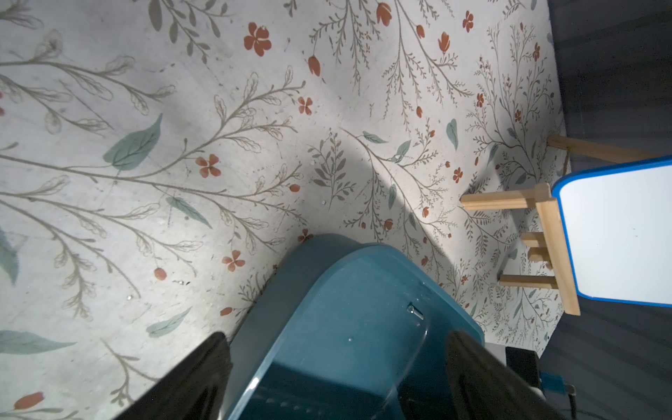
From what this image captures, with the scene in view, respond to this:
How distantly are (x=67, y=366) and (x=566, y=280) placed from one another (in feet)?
1.443

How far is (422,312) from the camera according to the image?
0.279 metres

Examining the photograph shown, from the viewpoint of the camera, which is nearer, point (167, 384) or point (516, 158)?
point (167, 384)

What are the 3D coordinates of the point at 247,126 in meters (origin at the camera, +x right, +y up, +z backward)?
(-0.057, 0.051, -0.154)

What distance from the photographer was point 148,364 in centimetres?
15.2

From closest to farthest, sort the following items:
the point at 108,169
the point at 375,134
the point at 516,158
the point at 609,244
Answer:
the point at 108,169 < the point at 375,134 < the point at 609,244 < the point at 516,158

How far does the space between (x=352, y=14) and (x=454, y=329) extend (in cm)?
31.2

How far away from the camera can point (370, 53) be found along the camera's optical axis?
187 mm

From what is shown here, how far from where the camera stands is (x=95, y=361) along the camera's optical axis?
0.138 meters

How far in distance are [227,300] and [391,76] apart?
0.213 m

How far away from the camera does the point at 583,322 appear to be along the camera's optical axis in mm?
601

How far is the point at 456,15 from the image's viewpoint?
0.224 metres

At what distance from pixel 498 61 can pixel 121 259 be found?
15.21 inches

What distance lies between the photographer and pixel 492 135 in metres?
0.292

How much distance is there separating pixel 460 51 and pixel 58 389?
15.23 inches

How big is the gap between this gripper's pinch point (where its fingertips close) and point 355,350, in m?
0.169

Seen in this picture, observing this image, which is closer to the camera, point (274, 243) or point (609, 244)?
point (274, 243)

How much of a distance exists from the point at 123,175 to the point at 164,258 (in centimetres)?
5.0

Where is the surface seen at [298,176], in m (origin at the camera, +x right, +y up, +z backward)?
(-0.027, 0.024, -0.177)

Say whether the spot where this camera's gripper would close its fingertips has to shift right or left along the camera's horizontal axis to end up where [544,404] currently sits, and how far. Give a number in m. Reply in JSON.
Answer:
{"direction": "right", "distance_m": 0.053}

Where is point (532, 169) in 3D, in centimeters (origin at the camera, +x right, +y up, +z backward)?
(30.4, 5.8, -36.3)

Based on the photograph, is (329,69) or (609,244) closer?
(329,69)

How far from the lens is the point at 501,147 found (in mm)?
306

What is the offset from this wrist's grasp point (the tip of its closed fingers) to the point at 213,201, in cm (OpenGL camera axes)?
(-7.9, 5.6, -5.7)

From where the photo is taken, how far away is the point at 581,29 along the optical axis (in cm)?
32.4

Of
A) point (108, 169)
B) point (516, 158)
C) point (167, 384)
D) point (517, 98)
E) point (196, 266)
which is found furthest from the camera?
point (516, 158)

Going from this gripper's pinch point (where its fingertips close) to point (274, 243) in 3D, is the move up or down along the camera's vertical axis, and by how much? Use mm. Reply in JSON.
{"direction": "up", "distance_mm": 27}
